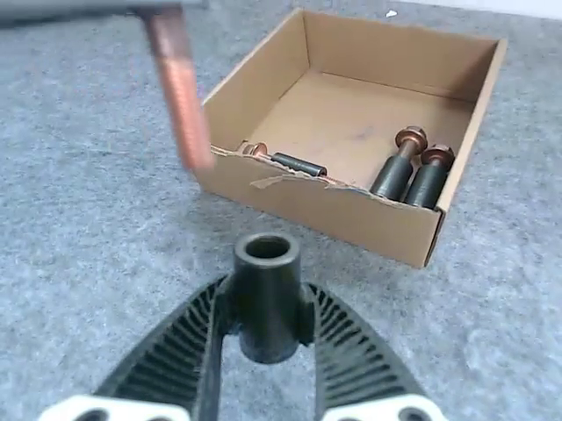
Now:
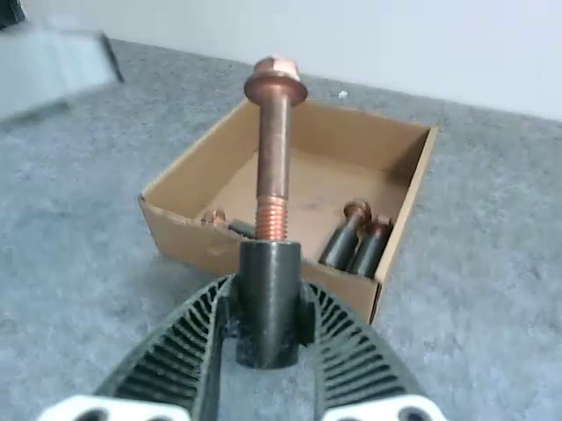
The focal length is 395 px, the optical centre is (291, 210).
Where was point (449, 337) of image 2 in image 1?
[517, 271]
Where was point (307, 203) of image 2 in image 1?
[355, 133]
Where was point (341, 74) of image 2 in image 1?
out of view
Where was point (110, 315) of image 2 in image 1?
[156, 250]
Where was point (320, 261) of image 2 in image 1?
[372, 191]
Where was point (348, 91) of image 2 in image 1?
[397, 11]
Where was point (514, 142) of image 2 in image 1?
out of view
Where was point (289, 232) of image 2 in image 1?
[335, 165]
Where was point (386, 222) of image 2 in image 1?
[446, 150]
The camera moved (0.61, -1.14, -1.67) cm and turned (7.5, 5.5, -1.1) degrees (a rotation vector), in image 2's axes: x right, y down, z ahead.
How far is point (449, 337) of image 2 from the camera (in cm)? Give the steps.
Match in image 1: (517, 271)
Lens distortion: small
Without the rotation = (517, 271) rotated by (-7.5, -5.5, 1.1) degrees = (473, 325)
Shift in x = 473 - 449 = 24 px
Pixels from centre = 473 - 291 = 182 px
Depth = (focal length · move right - pixels from centre · move ahead) / shift = (395 · 0.61 - 182 · (-1.67)) / 24 = (240.95 - (-303.94)) / 24 = 544.89 / 24 = 22.7 cm
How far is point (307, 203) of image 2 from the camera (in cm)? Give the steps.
Match in image 1: (355, 133)
Lens distortion: small
Without the rotation = (355, 133) rotated by (-7.5, -5.5, 1.1) degrees = (317, 187)
Shift in y = 187 - 203 = -16 px
Pixels from centre = 187 - 210 = -23 px
Depth = (focal length · move down - pixels from centre · move ahead) / shift = (395 · (-1.14) - (-23) · (-1.67)) / (-16) = (-450.3 - 38.41) / (-16) = -488.71 / (-16) = 30.5 cm
